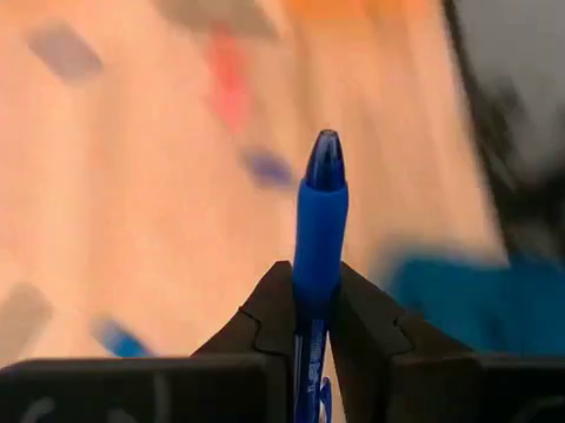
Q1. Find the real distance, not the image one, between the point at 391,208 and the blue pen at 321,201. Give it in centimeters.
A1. Approx. 33.5 centimeters.

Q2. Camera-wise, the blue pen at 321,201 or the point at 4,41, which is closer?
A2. The blue pen at 321,201.

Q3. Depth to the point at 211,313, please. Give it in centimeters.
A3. Approx. 36.0 centimeters.

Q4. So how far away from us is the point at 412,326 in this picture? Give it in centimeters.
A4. Approx. 6.8 centimeters.

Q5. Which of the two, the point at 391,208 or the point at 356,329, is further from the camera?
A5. The point at 391,208.

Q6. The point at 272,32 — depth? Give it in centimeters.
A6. Approx. 45.3 centimeters.

